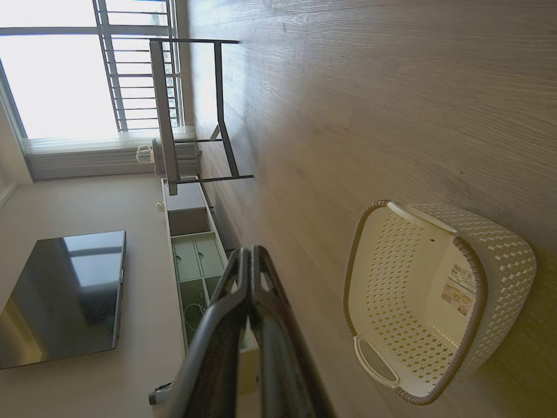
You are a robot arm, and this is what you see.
<question>Depth reading at point (452, 392)? Answer in m.</question>
<answer>0.57</answer>
<question>What distance is point (3, 381) from the camera at? Answer in m.</question>
<answer>1.28</answer>
<question>How far back from the lens is point (74, 69)? Answer in m.</question>
<answer>2.97</answer>
<question>the depth at point (324, 345)? Answer in m.</question>
<answer>1.04</answer>
<question>What's the camera depth reading for point (159, 212)? Answer in m.</question>
<answer>2.59</answer>
<question>Can you tell how far point (259, 71) is from the camera? Answer in m.</question>
<answer>1.36</answer>
<question>Say the depth of point (125, 391). Answer in m.</question>
<answer>1.37</answer>
<question>How distant is point (324, 345) from point (3, 381)? Answer in m.</question>
<answer>1.65</answer>
